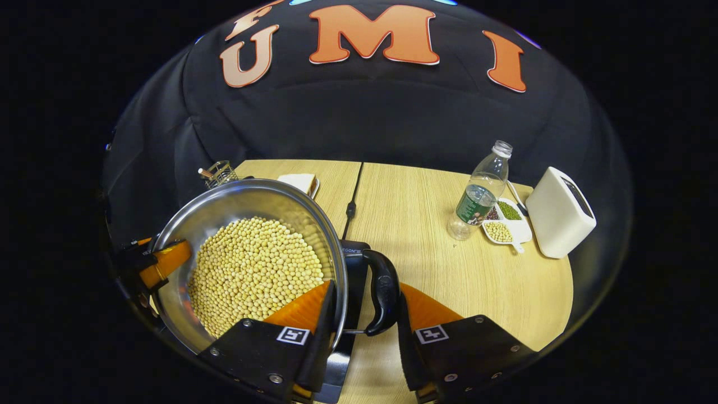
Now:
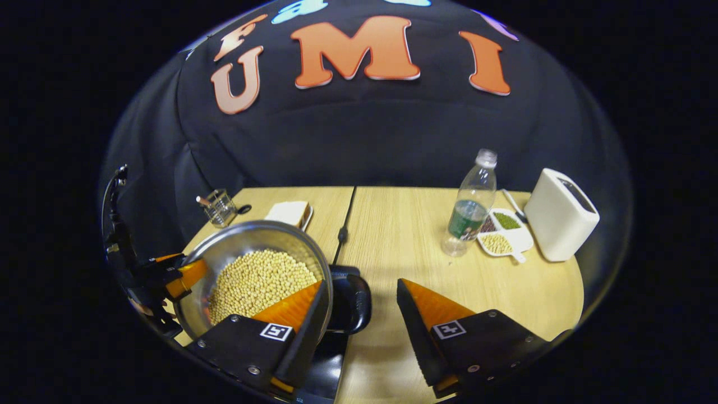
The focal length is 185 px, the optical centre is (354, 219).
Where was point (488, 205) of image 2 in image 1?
[498, 193]
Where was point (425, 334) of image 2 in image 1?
on the gripper
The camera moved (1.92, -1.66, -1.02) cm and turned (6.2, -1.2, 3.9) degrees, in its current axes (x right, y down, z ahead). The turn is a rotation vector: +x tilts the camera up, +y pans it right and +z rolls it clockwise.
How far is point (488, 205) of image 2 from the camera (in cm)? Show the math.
In image 1: (498, 193)
Lens distortion: too large to triangulate
Depth by eye: about 19.0 cm
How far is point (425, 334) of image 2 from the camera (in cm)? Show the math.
In image 1: it moves with the camera, so can't triangulate
Depth by eye: about 7.2 cm
